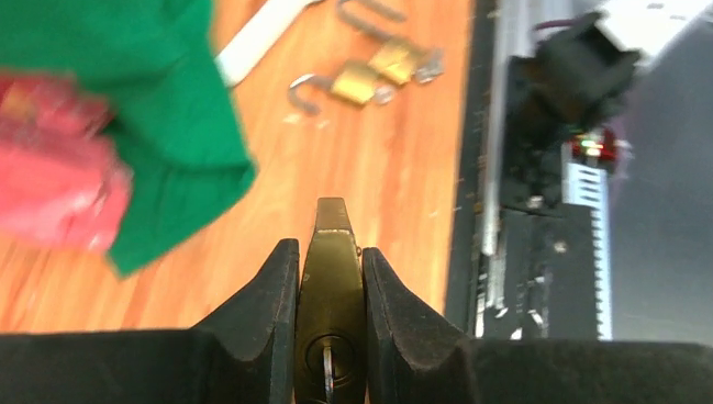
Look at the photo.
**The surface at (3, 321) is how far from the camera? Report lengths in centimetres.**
37.9cm

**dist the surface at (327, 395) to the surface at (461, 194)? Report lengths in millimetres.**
409mm

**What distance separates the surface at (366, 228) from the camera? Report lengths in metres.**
0.460m

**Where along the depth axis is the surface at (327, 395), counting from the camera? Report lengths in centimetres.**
10.8cm

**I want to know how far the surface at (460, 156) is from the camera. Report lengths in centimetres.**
51.6cm

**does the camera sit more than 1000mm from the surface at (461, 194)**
no

